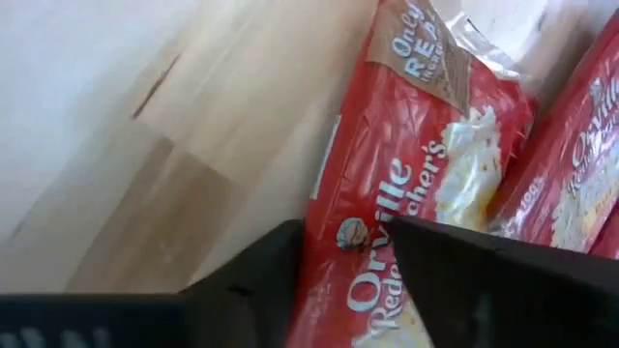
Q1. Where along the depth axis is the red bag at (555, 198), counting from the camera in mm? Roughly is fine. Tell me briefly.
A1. Approximately 131 millimetres.

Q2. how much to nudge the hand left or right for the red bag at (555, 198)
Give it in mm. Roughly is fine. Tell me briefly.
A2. Estimate: 92 millimetres right.

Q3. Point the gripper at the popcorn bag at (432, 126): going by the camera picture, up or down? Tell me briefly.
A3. Direction: up.

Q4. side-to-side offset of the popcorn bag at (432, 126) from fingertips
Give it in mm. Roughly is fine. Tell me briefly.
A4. 29 millimetres right, more or less.

